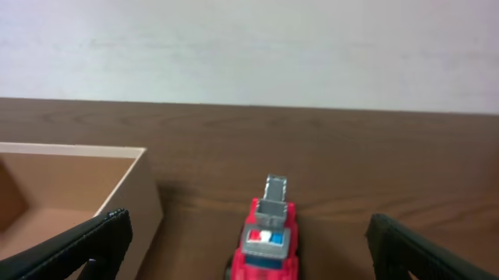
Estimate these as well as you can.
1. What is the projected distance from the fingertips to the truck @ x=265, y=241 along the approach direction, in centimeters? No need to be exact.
8 cm
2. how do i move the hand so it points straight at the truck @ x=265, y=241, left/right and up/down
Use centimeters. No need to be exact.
1 cm to the right and 9 cm down
